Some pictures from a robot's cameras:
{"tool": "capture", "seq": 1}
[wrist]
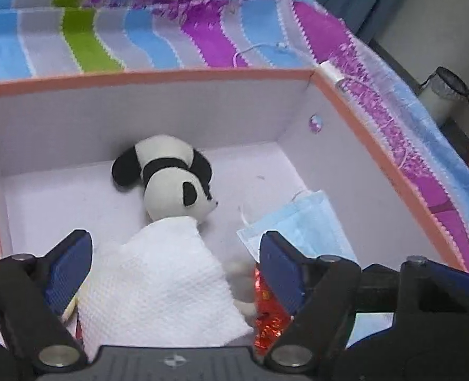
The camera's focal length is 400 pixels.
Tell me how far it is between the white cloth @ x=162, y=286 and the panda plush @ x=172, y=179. 4.0 inches
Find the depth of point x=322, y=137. 16.8 inches
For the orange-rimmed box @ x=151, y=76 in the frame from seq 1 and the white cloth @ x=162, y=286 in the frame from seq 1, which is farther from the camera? the orange-rimmed box
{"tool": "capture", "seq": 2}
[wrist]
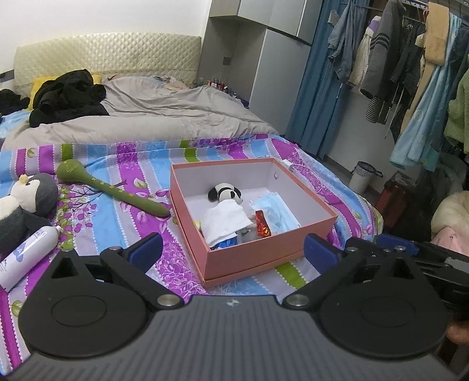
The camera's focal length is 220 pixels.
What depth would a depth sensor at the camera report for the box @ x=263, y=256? 16.9 inches
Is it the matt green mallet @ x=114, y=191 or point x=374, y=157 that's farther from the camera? point x=374, y=157
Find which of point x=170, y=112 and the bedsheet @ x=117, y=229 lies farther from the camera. point x=170, y=112
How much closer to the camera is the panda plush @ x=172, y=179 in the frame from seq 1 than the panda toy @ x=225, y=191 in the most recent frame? 11.1 inches
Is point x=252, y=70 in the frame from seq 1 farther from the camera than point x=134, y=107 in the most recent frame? no
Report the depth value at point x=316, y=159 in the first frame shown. 17.4 inches
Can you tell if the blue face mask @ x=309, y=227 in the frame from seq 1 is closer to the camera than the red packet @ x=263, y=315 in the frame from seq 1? no
